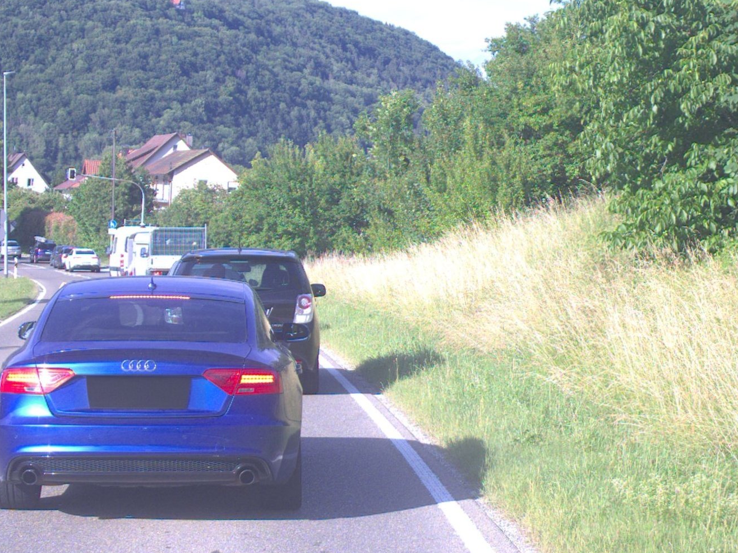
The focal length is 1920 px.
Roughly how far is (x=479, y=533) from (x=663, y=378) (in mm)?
6433

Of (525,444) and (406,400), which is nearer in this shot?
(525,444)

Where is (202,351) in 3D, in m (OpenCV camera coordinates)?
(-0.91, 0.41, 10.49)

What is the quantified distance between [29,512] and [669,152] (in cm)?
1966

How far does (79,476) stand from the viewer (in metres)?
10.3

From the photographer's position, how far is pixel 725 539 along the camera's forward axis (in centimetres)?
935

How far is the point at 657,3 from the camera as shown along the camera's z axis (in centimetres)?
2858

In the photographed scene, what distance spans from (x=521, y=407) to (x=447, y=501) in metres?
5.08

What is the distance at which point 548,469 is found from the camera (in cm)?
1256

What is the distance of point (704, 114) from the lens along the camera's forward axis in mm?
27937

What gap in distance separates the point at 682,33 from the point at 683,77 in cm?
67

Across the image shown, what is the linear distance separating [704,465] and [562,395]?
4.60 m

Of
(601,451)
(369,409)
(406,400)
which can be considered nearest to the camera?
(601,451)

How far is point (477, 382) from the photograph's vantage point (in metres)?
19.6

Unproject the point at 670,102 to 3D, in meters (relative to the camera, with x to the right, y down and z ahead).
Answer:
(4.32, -2.47, 27.54)

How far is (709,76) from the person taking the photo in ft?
89.6

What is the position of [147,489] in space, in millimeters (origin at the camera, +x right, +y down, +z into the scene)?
(-1188, 1139, 10321)

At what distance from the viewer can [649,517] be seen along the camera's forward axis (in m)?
10.1

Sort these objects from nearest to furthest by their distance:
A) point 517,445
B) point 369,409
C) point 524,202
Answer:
1. point 517,445
2. point 369,409
3. point 524,202

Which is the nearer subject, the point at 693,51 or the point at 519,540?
the point at 519,540

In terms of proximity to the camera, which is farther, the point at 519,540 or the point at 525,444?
the point at 525,444

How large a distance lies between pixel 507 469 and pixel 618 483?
62.7 inches

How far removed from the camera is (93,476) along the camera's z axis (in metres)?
10.3
